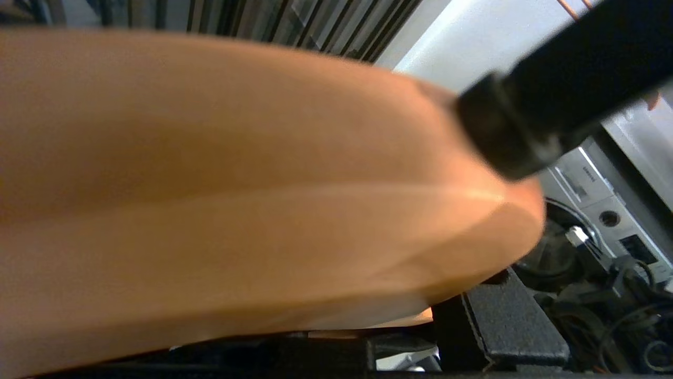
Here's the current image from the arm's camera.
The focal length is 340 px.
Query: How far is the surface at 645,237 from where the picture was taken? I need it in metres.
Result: 1.107 m.
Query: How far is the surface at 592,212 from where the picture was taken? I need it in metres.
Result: 1.176 m.
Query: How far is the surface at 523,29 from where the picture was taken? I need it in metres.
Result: 1.205 m.
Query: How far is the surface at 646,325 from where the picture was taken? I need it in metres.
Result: 0.455 m.
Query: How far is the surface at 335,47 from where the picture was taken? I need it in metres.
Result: 1.271 m.
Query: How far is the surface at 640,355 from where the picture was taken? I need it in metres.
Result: 0.463 m.
